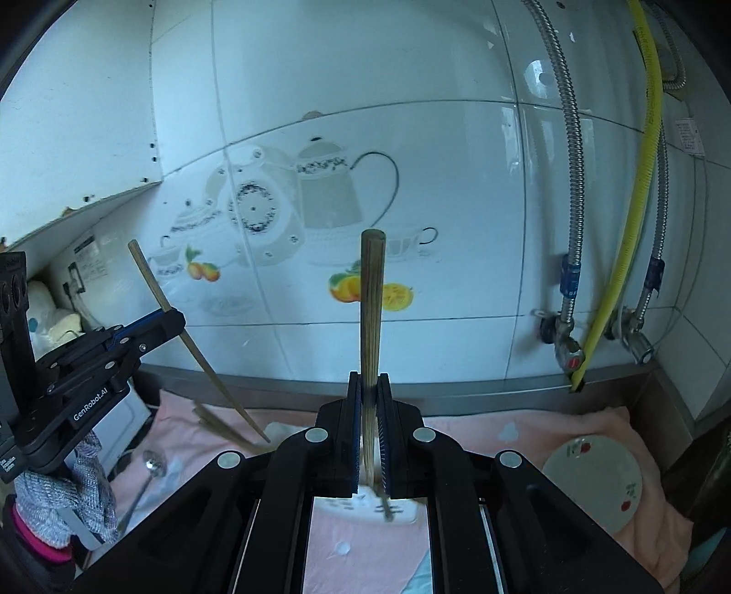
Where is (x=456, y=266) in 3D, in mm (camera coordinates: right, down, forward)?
(102, -49, 297)

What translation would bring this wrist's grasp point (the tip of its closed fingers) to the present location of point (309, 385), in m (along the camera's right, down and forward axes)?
(-0.087, 0.080, 0.296)

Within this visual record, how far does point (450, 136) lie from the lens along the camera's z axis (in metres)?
0.228

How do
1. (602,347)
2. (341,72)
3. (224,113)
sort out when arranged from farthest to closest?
(602,347)
(224,113)
(341,72)

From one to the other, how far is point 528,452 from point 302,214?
464 mm

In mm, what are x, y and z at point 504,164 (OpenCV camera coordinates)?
(141, -148, 230)

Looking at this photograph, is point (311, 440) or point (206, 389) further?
point (206, 389)

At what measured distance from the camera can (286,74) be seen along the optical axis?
21.2 cm

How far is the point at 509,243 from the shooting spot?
27.1 cm

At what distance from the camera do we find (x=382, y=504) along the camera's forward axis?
10.55 inches

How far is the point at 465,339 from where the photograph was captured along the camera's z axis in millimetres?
343

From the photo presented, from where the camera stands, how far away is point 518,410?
35.2 centimetres

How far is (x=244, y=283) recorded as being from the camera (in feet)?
1.170

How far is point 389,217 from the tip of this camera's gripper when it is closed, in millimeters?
206

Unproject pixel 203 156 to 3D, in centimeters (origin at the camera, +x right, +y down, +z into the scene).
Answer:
(-20.0, -19.2, 27.1)

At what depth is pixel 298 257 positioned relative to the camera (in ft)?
1.066

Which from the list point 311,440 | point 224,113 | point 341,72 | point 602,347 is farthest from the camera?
point 602,347

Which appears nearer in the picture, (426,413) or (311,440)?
(311,440)

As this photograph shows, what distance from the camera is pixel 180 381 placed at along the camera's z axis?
48.7 cm

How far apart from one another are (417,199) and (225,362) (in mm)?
409

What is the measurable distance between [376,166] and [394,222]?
0.063 meters

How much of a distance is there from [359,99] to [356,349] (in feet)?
1.006

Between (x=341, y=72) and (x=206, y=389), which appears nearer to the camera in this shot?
(x=341, y=72)

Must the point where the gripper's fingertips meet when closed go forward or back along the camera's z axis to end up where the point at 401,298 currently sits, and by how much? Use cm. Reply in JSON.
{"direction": "forward", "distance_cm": 20.0}

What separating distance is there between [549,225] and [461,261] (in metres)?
0.113

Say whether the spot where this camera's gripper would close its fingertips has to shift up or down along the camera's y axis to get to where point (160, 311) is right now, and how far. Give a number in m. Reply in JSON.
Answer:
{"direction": "up", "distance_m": 0.036}

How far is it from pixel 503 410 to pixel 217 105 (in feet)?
1.835
